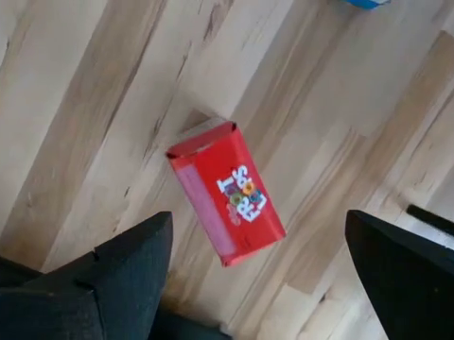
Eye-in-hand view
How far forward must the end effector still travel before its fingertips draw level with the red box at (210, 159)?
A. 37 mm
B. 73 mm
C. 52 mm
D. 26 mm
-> C
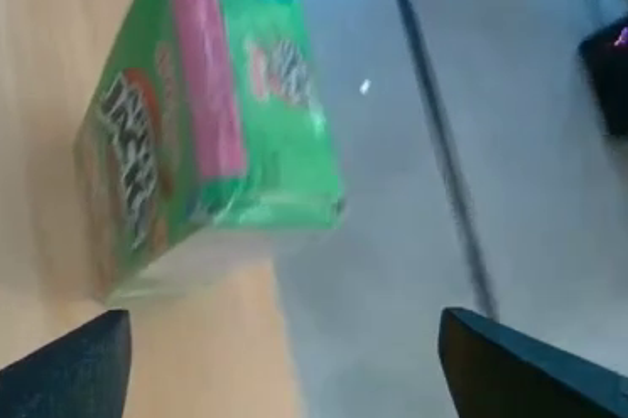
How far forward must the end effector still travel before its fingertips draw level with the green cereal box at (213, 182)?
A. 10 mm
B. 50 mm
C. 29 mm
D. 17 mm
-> C
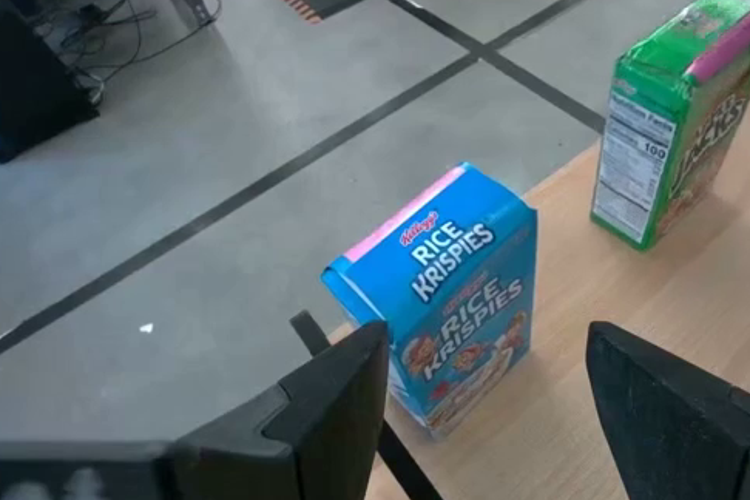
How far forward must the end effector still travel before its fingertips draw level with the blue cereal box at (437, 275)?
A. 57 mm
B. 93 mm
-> A
